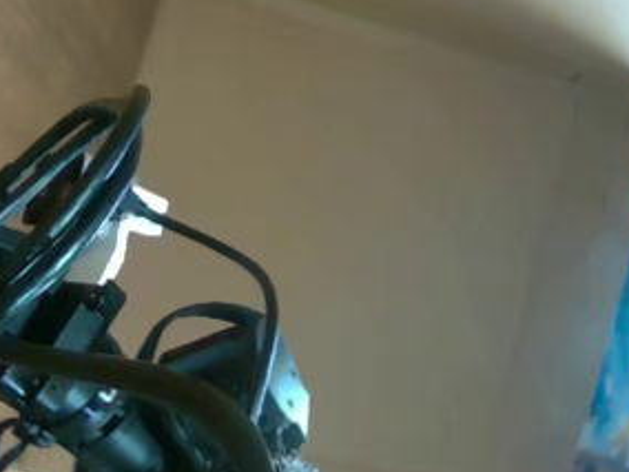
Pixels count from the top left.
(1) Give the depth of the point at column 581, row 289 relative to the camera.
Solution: The camera is 43.1 in from the point at column 581, row 289.
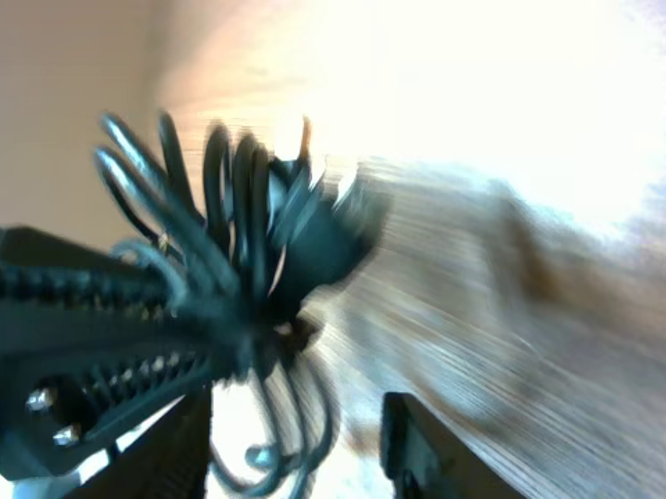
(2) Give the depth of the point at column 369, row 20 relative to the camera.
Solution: The camera is 8.8 in from the point at column 369, row 20.
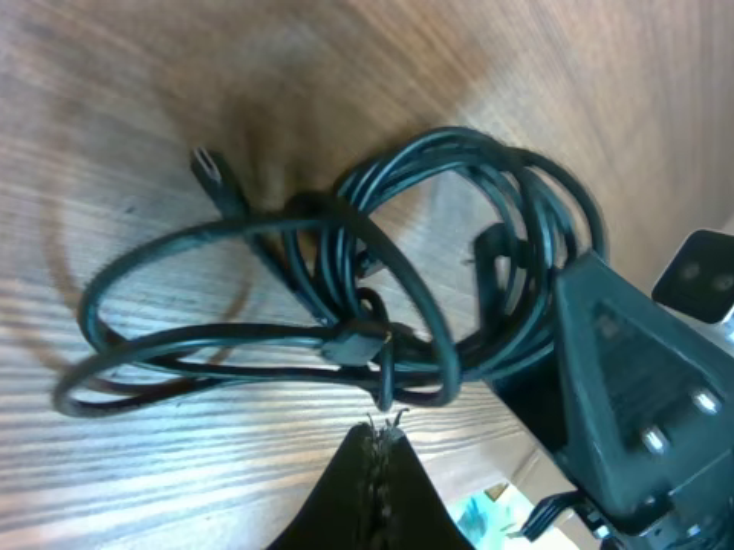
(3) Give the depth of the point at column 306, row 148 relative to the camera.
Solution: The camera is 7.2 in from the point at column 306, row 148.
